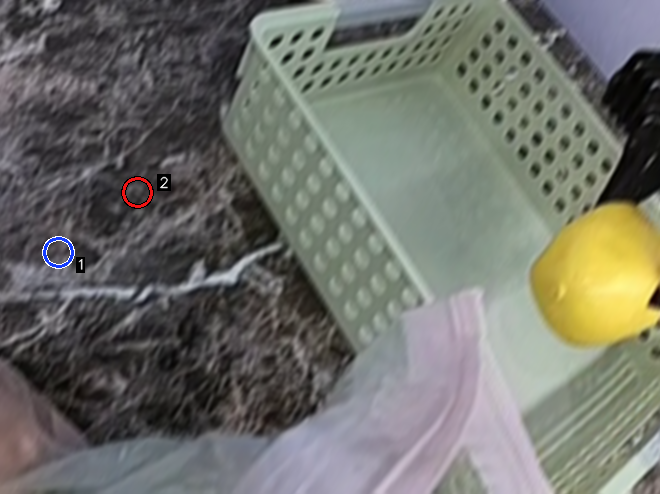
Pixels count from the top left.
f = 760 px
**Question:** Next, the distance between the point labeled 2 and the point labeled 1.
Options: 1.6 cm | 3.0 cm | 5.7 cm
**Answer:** 5.7 cm

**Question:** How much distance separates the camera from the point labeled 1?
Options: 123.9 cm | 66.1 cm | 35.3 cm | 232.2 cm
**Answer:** 35.3 cm

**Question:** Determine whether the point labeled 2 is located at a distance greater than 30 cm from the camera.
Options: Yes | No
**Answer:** Yes

